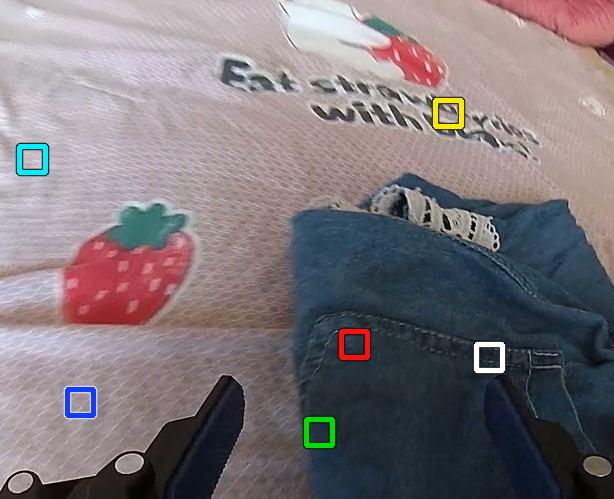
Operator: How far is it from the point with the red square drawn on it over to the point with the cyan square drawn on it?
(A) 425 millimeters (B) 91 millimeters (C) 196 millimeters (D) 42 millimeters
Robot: C
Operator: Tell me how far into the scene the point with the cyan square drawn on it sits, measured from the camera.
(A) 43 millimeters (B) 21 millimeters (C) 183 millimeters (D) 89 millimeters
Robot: C
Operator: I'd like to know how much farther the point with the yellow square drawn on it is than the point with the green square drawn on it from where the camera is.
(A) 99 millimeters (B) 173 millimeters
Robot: B
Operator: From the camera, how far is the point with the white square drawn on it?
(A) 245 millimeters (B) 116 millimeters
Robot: B
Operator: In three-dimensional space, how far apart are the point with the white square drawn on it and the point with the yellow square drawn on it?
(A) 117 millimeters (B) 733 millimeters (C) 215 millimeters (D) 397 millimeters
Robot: C
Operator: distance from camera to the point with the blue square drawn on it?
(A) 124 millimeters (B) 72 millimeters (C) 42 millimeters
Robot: A
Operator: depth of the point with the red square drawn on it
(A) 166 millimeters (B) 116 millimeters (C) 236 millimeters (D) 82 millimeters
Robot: B
